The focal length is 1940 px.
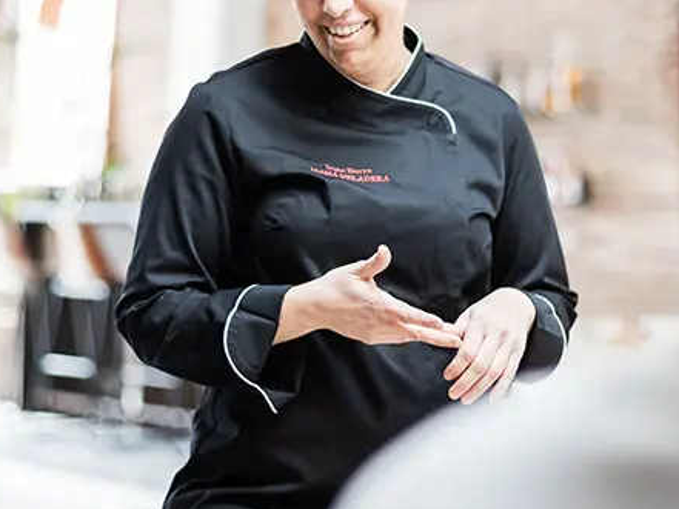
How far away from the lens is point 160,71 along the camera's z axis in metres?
12.4

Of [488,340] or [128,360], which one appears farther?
[128,360]

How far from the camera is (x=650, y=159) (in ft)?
30.3

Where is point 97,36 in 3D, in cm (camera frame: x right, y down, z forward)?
(-160, -145, 1284)

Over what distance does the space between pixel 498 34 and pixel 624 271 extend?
59.3 inches

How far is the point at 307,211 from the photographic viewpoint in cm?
259

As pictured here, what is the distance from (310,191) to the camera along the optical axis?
8.56ft

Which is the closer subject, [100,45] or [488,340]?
[488,340]

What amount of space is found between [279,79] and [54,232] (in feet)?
30.2

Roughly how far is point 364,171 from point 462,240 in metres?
0.16

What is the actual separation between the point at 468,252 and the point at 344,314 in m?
0.33

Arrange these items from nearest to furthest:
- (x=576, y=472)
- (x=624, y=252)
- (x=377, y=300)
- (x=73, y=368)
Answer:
(x=576, y=472) → (x=377, y=300) → (x=624, y=252) → (x=73, y=368)

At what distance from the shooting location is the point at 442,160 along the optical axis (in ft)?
8.89

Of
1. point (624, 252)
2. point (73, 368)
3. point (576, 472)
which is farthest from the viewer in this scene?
point (73, 368)

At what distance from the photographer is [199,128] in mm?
2591

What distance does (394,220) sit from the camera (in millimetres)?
2621

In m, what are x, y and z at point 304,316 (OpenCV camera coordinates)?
(-0.04, 0.08, 2.43)

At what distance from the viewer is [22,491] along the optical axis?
30.1 ft

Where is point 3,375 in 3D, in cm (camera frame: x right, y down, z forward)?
(-218, 79, 1269)

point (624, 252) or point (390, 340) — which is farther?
point (624, 252)

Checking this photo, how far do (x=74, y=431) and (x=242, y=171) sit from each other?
893 cm

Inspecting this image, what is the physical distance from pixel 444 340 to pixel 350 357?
148 mm

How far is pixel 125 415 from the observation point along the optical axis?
10950 millimetres
